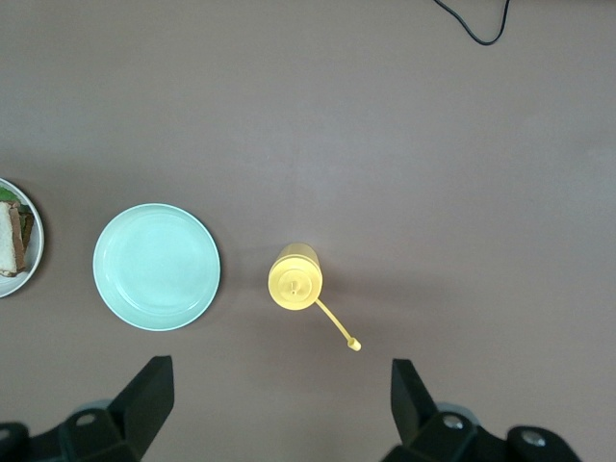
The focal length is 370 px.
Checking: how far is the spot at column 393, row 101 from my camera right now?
57.0 cm.
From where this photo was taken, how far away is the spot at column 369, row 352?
59.8 cm.
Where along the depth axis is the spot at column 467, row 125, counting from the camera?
57.0 cm.
